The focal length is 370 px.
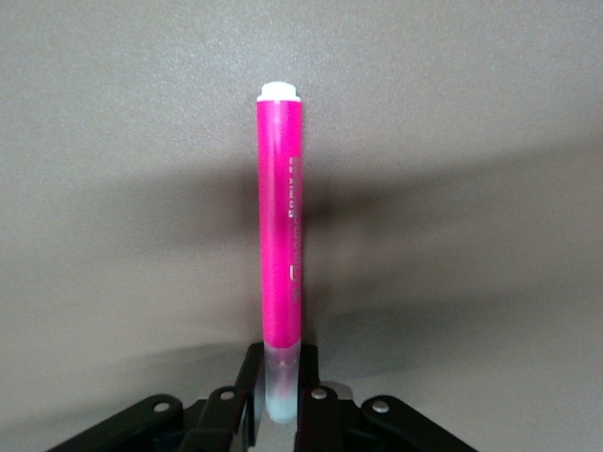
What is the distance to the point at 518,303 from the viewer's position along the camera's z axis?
0.479 ft

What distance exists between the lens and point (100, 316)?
13.7 cm

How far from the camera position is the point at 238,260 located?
0.13 meters

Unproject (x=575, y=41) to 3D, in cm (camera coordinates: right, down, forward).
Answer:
(9.1, -6.3, 12.2)

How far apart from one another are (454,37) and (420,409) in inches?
5.75

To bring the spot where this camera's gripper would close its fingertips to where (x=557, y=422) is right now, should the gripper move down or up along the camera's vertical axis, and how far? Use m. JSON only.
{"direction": "down", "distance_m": 0.024}

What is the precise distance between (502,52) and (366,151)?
55 mm

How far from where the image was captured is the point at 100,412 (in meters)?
0.15

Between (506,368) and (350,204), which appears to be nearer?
(350,204)

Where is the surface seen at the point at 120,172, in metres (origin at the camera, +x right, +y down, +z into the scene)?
(-0.063, -0.020, 0.124)

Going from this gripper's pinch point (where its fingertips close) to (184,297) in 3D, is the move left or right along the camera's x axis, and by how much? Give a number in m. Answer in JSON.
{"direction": "left", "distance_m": 0.035}

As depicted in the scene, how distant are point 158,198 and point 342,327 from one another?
0.276 ft

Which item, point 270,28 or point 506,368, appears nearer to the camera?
point 270,28

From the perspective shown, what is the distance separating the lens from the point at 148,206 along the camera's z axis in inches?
5.01

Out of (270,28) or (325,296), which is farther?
(325,296)

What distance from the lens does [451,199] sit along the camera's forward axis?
0.13 meters

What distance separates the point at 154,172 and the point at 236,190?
0.03 metres

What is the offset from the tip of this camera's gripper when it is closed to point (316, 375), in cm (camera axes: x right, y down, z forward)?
(1.5, -0.9, -3.0)

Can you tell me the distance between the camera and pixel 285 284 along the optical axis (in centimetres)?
12.8

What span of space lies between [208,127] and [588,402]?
0.645ft

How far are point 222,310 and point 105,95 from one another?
0.08 m

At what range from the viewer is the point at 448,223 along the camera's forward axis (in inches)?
5.34

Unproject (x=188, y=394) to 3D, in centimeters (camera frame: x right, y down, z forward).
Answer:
(-4.7, 6.7, 14.8)

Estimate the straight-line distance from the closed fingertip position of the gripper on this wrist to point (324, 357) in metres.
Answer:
0.03

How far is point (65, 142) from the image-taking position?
0.394 ft
